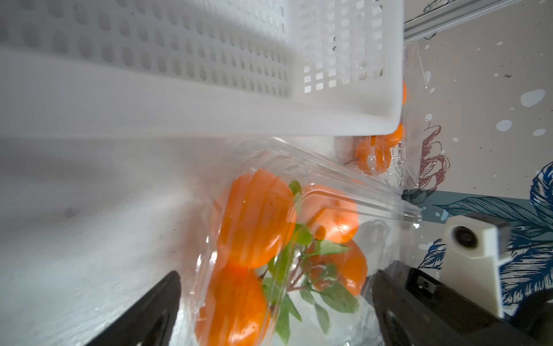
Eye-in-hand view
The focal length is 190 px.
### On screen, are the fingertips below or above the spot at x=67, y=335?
Above.

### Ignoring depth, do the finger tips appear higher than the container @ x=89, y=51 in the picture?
No.

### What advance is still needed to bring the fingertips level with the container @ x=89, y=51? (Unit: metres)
About 0.066 metres.

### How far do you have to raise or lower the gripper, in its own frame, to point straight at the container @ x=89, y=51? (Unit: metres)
Up 0.094 metres.

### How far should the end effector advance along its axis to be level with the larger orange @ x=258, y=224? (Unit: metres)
About 0.039 metres.

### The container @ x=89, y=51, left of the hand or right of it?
Left.

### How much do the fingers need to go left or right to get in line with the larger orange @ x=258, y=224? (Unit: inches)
Left 0.5 inches.

